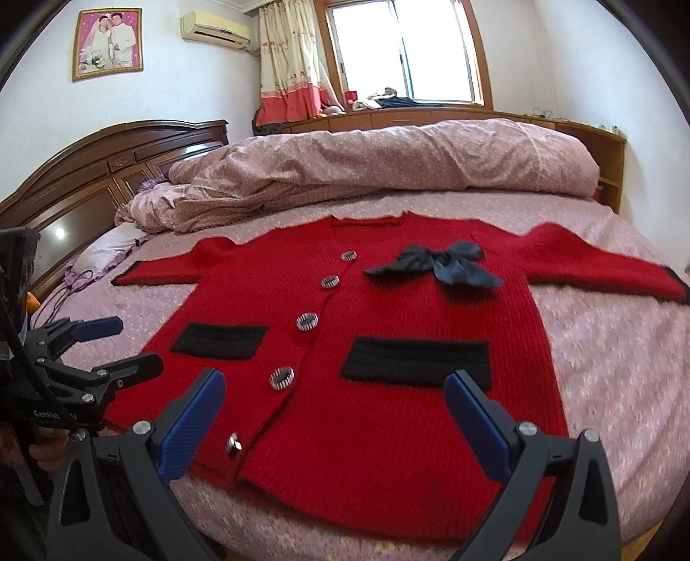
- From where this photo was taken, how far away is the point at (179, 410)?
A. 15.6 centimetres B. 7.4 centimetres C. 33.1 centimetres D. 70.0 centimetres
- B
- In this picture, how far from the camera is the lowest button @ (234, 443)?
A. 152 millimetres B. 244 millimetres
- A
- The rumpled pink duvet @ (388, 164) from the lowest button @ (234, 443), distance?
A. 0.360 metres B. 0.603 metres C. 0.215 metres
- B
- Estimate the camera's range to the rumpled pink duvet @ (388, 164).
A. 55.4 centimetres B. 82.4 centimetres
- A
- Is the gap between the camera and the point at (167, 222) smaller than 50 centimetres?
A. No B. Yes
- A
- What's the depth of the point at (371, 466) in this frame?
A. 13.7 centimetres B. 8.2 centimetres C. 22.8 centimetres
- A
